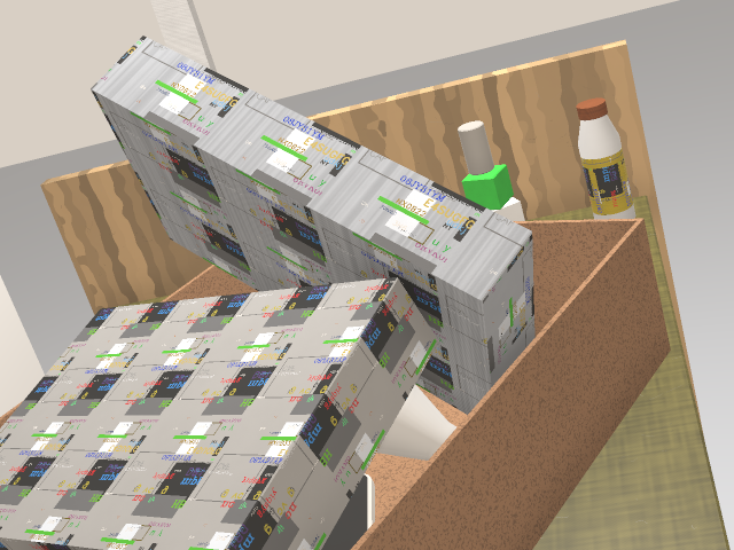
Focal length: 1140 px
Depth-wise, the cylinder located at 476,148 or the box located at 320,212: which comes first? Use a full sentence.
Looking at the cylinder located at 476,148 and the box located at 320,212, what sits nearer the lens is the box.

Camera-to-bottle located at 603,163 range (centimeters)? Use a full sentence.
Looking through the camera, the bottle located at 603,163 is about 116.9 centimetres away.

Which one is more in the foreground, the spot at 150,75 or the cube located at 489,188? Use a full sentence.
Of the spot at 150,75 and the cube located at 489,188, nearest the camera position is the spot at 150,75.

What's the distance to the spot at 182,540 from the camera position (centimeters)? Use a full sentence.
From the lens, the spot at 182,540 is about 59.6 centimetres away.

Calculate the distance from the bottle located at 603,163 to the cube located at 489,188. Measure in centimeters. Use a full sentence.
In the real scene, the bottle located at 603,163 and the cube located at 489,188 are separated by 13.4 centimetres, point to point.

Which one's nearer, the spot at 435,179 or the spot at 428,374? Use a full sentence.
The nearer to the camera, of the spot at 435,179 and the spot at 428,374, is the spot at 428,374.

